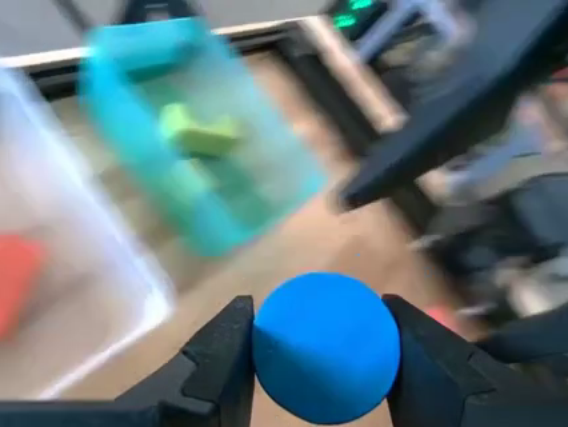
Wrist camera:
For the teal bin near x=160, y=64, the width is 13.6 cm.
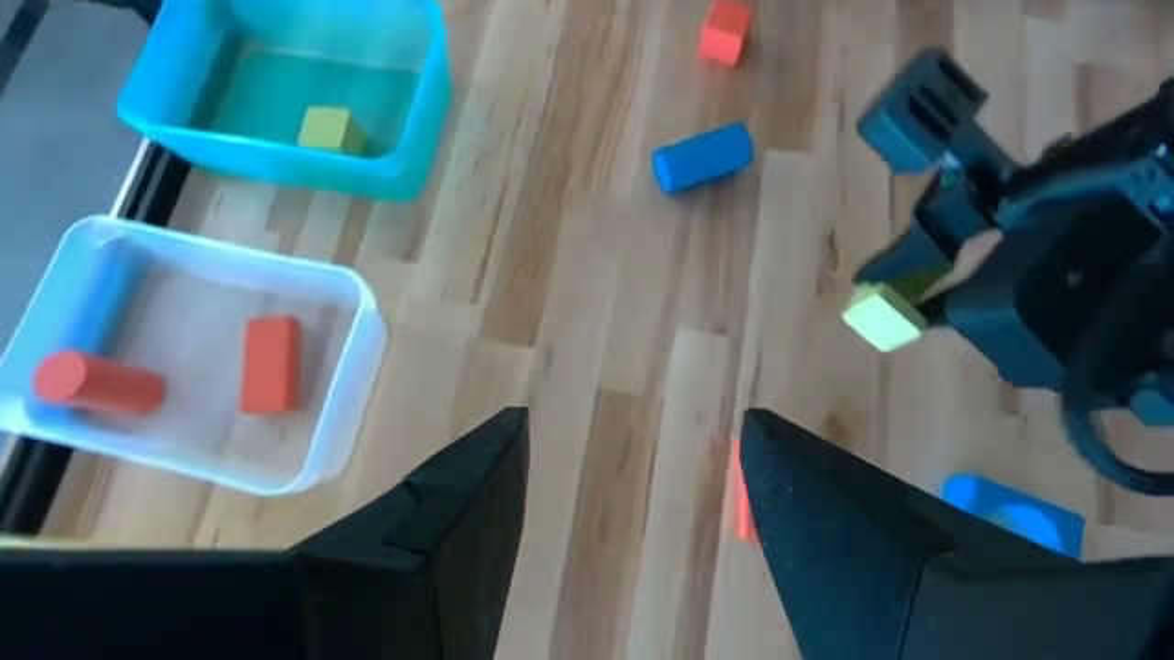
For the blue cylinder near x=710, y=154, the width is 3.0 cm.
